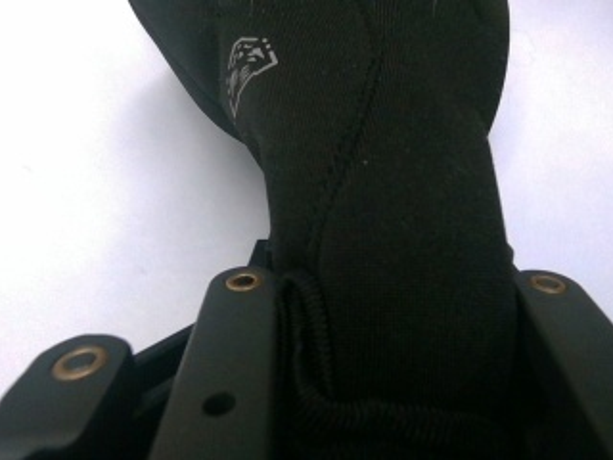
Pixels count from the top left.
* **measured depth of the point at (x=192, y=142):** 14.4 centimeters
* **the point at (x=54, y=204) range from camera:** 13.9 centimeters
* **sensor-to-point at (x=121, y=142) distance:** 14.5 centimeters
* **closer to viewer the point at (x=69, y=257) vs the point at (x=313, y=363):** The point at (x=313, y=363)
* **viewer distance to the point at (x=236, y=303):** 7.4 centimeters
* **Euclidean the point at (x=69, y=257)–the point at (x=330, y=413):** 10.3 centimeters
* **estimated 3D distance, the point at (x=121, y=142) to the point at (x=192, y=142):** 2.4 centimeters
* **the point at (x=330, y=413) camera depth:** 6.6 centimeters
